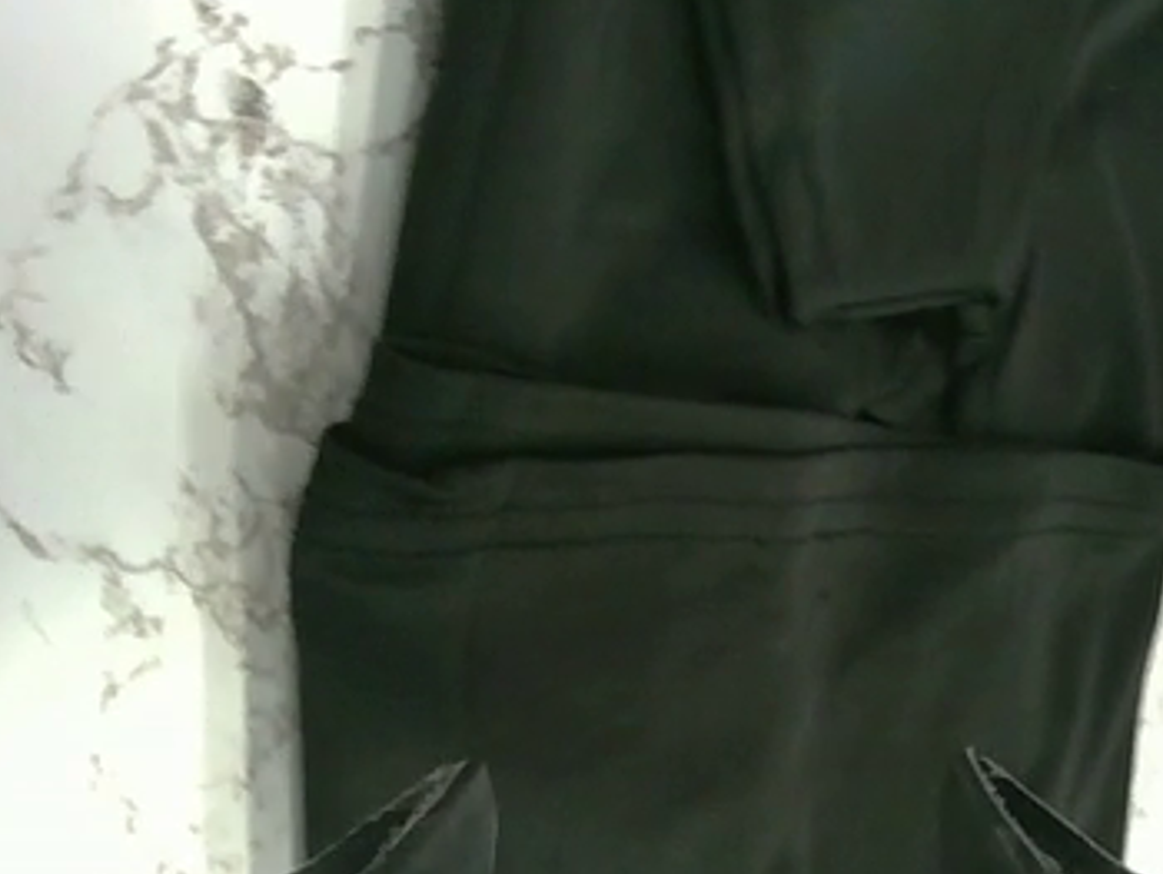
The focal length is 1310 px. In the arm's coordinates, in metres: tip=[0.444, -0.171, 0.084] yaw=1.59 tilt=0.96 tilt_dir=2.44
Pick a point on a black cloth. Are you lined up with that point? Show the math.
Black cloth: pixel (759, 473)
Spot straight below the gripper: (424, 688)
Offset right in the image ~ 0.063 m
Offset up in the image ~ 0.028 m
Image right, in the arm's axes = (cos(yaw), sin(yaw)) = (cos(1.59), sin(1.59)) = (-0.019, 1.000)
Image up, in the arm's axes = (-sin(yaw), cos(yaw)) = (-1.000, -0.019)
Move = offset right * image right + offset up * image up = 0.063 * (-0.019, 1.000) + 0.028 * (-1.000, -0.019) = (-0.029, 0.062) m
New position = tip + move = (0.444, -0.171) + (-0.029, 0.062) = (0.415, -0.109) m
Length of the move = sqrt((-0.029)**2 + 0.062**2) = 0.068 m
Lined up (within 0.02 m)? 0.068 >= 0.02, so no
